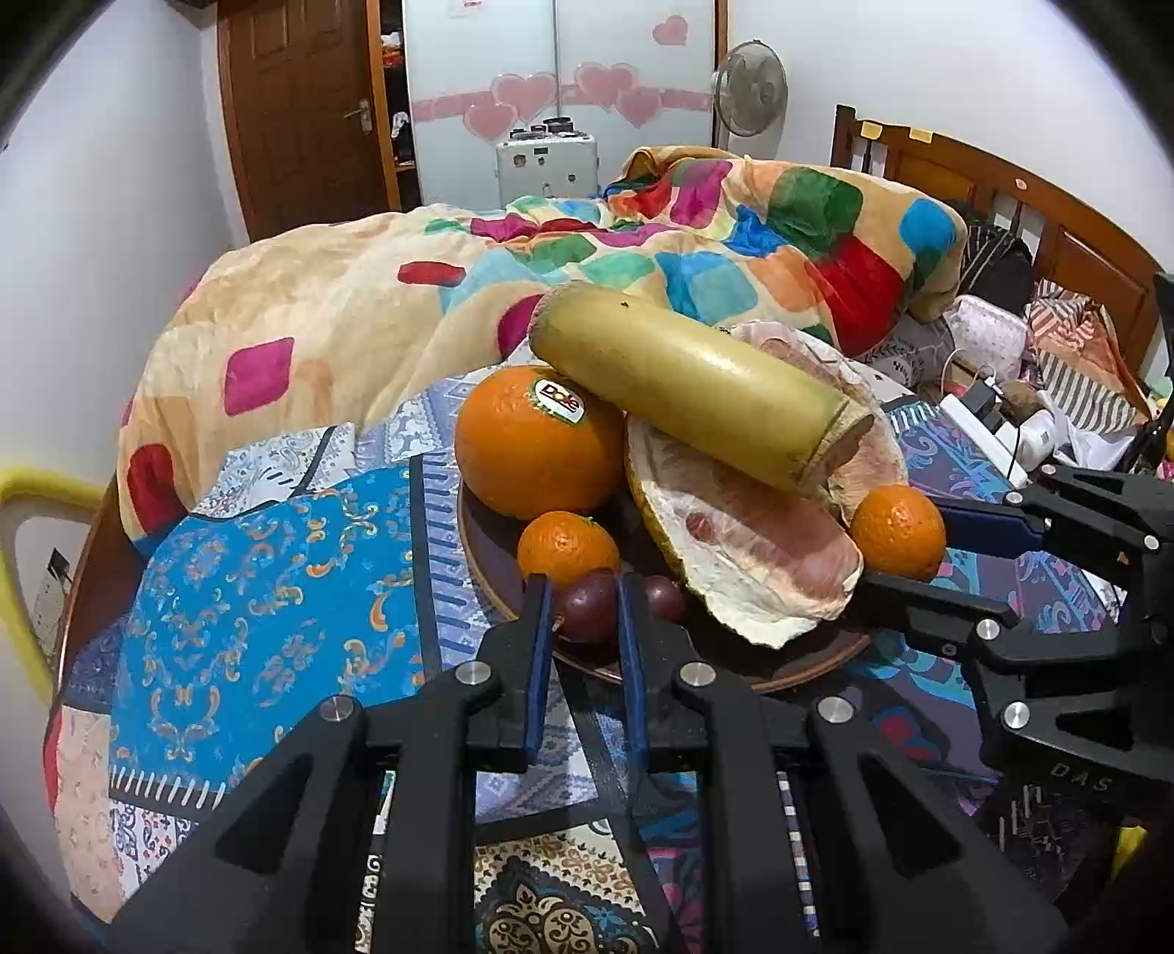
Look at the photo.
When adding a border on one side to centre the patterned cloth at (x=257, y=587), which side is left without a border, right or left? right
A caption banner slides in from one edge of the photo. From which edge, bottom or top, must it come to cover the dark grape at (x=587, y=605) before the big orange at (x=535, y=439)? bottom
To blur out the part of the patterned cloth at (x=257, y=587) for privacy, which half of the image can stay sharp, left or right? right
